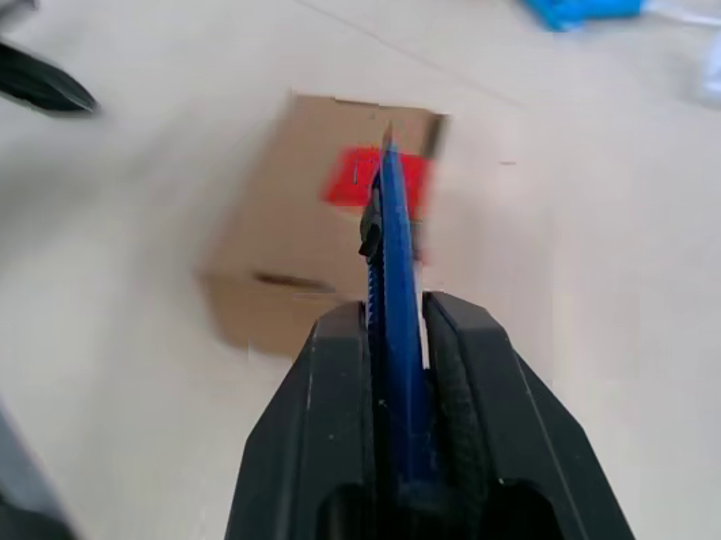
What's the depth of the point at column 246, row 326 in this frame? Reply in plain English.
Roughly 27.8cm from the viewpoint.
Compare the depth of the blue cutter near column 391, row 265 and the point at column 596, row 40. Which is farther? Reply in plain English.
I think the point at column 596, row 40.
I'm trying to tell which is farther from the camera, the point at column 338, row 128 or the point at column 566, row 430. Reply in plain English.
The point at column 338, row 128, I'd say.
